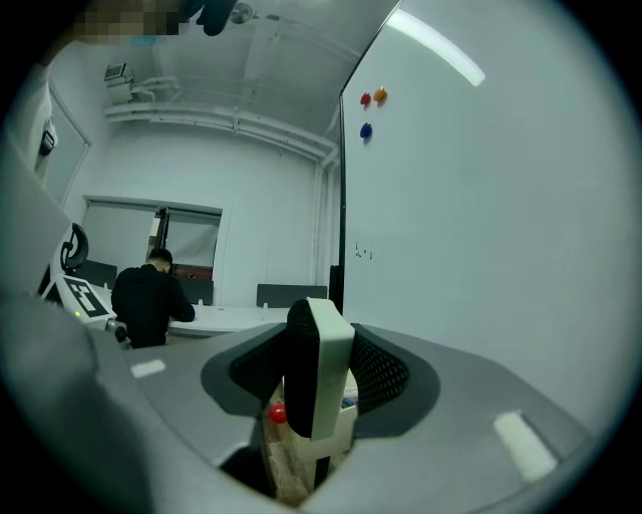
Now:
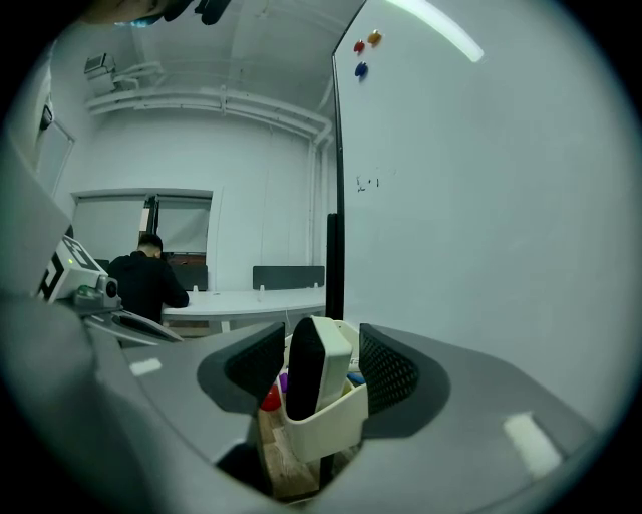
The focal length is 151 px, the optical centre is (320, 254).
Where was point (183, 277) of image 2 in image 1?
[189, 291]
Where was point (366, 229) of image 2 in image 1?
[360, 290]
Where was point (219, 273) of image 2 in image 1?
[224, 289]
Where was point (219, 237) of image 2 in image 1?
[226, 254]
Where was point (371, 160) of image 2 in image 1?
[367, 232]
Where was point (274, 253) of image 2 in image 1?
[278, 272]
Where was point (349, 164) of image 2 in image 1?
[350, 226]
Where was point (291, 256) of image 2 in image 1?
[295, 275]
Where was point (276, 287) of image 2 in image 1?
[279, 305]
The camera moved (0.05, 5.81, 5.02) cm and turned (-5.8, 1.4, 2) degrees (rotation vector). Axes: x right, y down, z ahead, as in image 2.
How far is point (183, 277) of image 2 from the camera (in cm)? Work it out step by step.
Same point in image 1: (189, 291)
Lens distortion: too large to triangulate
Estimated depth ~ 111.3 cm
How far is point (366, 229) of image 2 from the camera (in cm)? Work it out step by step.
Same point in image 1: (360, 290)
Lens distortion: small
Without the rotation = (360, 290) rotated by (5.8, -1.4, -2) degrees = (356, 273)
Disparity in y = 273 - 229 = 44 px
Pixels from centre = 273 - 254 = 19 px
Depth = (focal length * move down - pixels from centre * move ahead) / disparity = (151 * 5.81 - 19 * 5.02) / 44 = (877.31 - 95.38) / 44 = 781.93 / 44 = 17.8 cm
